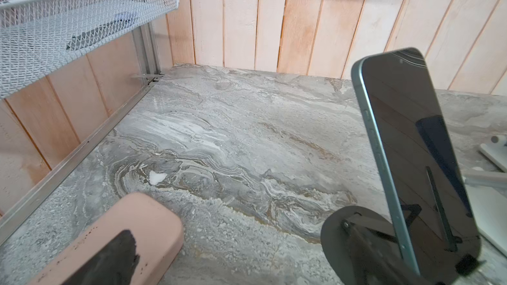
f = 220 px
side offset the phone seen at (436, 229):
right: 127 mm
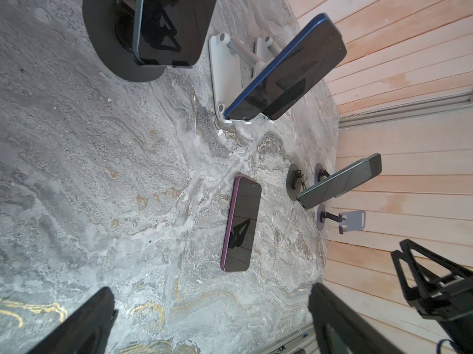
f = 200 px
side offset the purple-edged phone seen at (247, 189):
right: 65 mm
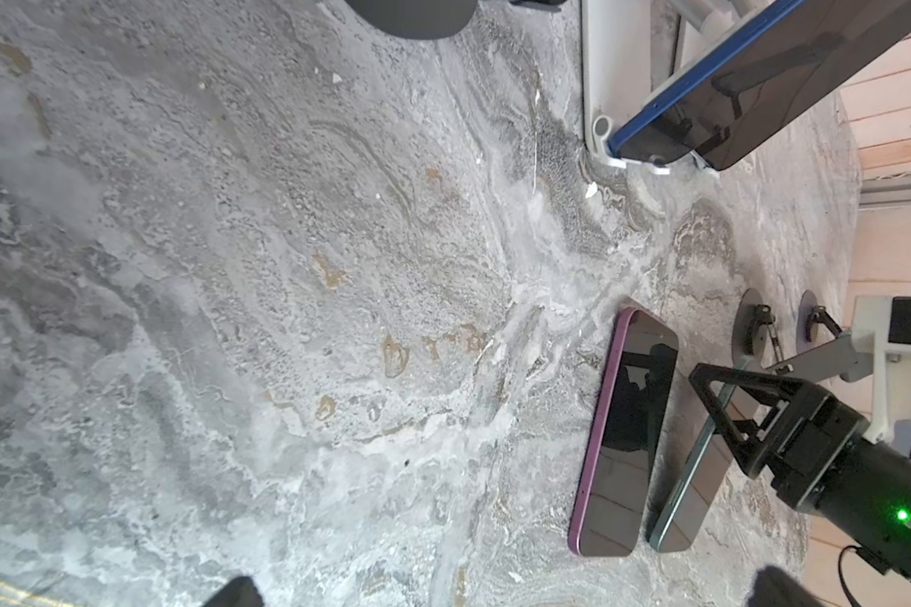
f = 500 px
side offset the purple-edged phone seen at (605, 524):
right: 65 mm
